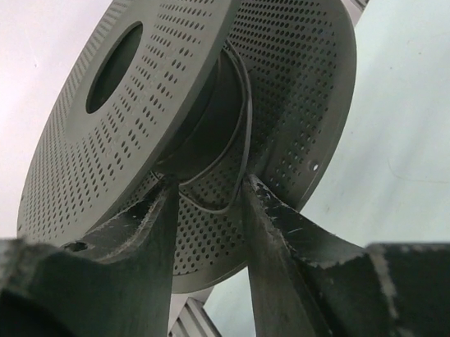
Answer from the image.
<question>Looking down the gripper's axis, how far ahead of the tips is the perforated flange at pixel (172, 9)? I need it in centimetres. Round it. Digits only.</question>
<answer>5</answer>
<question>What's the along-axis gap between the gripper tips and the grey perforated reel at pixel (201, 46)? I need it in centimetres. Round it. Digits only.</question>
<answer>1</answer>
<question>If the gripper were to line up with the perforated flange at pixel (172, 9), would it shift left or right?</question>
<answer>left</answer>
